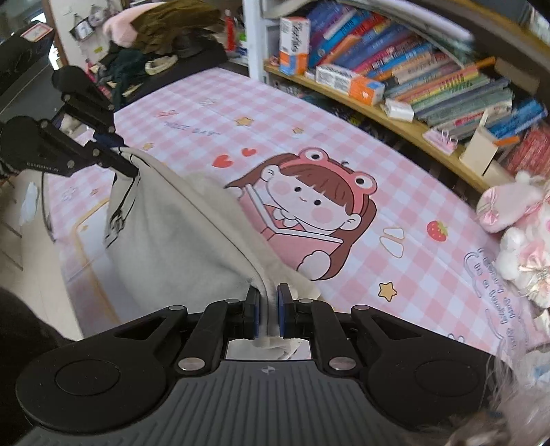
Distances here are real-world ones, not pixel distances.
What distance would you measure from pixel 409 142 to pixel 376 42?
21.9 cm

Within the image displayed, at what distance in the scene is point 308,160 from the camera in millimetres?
412

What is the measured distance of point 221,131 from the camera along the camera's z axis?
1.538 feet

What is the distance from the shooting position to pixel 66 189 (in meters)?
0.41

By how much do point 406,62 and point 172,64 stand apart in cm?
63.8

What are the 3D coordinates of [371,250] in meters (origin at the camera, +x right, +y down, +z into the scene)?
(0.137, 0.030, 0.313)

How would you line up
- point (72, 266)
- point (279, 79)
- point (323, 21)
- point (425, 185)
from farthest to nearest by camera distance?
point (279, 79) > point (323, 21) > point (425, 185) > point (72, 266)

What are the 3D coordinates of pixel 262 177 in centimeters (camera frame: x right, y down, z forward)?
(-0.5, -7.9, 39.2)

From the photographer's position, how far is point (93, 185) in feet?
1.34

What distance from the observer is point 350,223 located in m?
0.34

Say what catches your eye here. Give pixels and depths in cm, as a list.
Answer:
- sheet [378,172]: 39.4 cm

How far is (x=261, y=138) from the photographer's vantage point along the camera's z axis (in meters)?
0.45

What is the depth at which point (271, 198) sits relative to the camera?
36.7cm

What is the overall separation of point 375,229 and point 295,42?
1.447 ft

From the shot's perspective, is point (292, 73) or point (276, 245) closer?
point (276, 245)

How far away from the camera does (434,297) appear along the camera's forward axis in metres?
0.27

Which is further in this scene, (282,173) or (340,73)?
(340,73)

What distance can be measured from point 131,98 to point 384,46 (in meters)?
0.67
